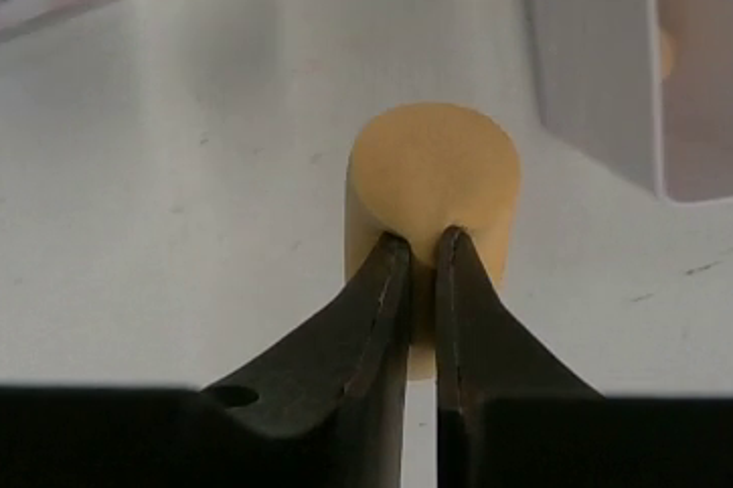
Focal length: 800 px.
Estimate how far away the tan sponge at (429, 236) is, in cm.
14.9
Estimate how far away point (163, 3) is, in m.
0.234
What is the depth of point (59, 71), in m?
0.227
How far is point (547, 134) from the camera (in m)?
0.313
